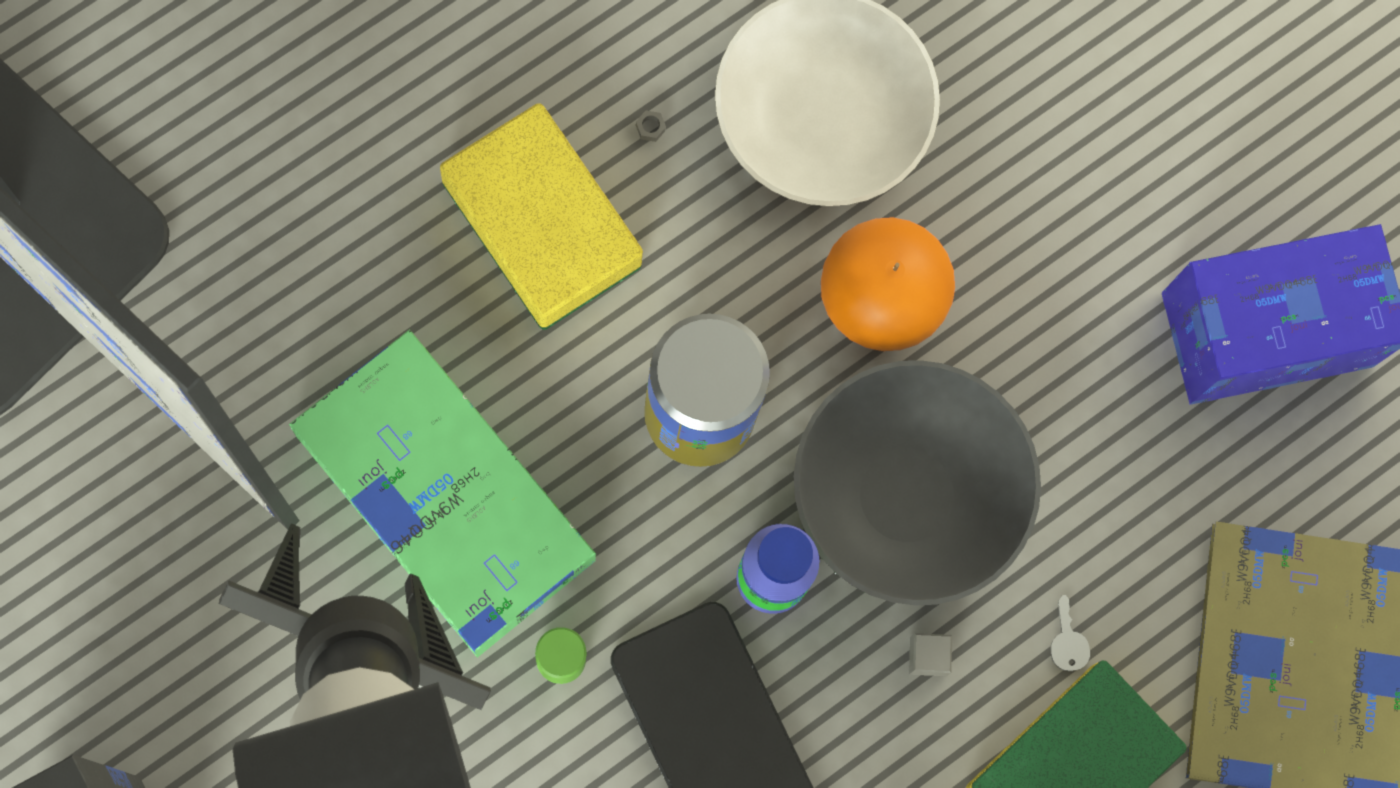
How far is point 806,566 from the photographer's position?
141.8 cm

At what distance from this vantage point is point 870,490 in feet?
5.00

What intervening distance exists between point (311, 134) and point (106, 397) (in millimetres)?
200

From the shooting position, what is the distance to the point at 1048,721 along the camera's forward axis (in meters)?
1.48

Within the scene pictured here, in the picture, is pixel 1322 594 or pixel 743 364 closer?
pixel 743 364

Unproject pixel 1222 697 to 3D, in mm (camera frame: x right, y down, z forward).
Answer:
(305, 177, 1505)

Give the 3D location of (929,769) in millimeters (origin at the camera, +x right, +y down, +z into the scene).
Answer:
(133, 218, 1498)

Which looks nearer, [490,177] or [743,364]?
[743,364]

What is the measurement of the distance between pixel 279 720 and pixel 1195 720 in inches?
20.91

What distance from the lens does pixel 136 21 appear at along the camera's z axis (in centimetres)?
156.6

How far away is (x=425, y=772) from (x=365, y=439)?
1.642ft

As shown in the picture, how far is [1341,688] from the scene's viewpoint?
151.0 centimetres

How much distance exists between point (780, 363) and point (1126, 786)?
1.047ft

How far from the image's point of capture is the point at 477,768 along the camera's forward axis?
148.6cm

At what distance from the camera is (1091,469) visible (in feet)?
5.05

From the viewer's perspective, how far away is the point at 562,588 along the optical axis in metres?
1.51

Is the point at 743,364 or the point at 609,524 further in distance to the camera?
the point at 609,524
